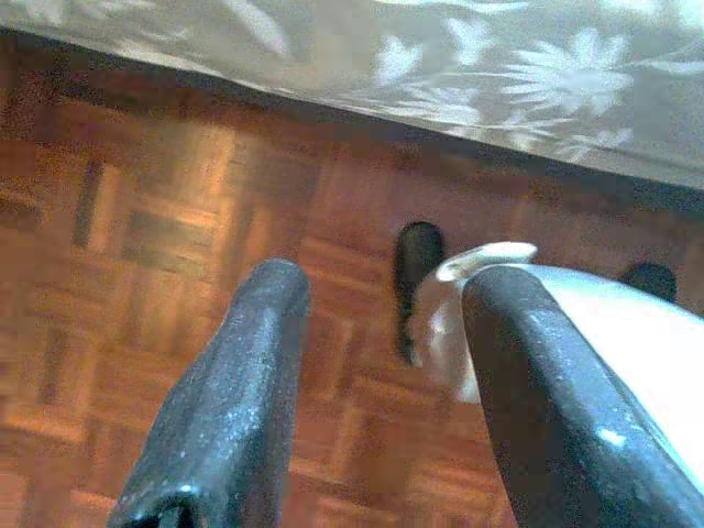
How much farther than the spot at (575, 451) is the spot at (334, 383) from the camera, in metres? Leave out the unit.
0.618

How much farther than the spot at (334, 86) is the spot at (230, 141) from the camera, in metres? Leave out the unit.
0.300

Check whether the distance from the camera to the spot at (125, 176) exceeds 1 m. Yes or no?
No.

Estimate the distance between the camera and the spot at (264, 195). Measure in metres. Leave out the unit.
0.643

Tell me the distance from the viewpoint to the spot at (342, 410). Measure in metres. Leave out the unit.
0.681

Report the point-to-point distance between the spot at (334, 383) and the spot at (342, 410). Measure in metres. Leave out the unit.
0.046

How far is the spot at (230, 141) located from the spot at (334, 86), in metres? Leave out the unit.
0.344

